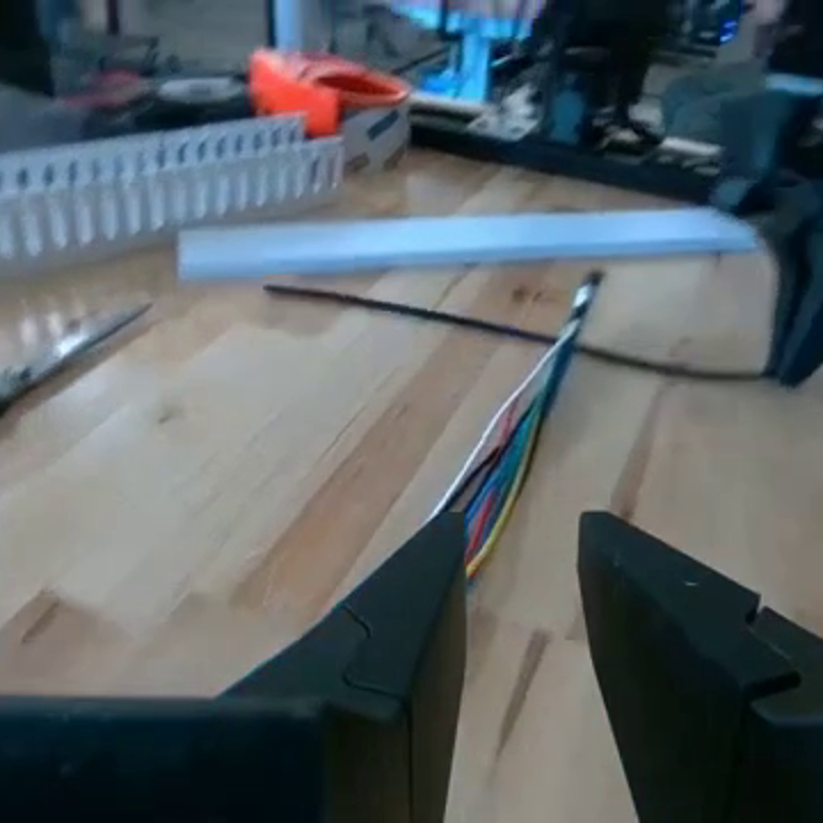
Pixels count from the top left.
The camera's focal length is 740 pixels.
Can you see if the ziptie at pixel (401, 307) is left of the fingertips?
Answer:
yes
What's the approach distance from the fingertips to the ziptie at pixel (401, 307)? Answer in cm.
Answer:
31.0
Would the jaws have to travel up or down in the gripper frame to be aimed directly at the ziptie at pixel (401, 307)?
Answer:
down
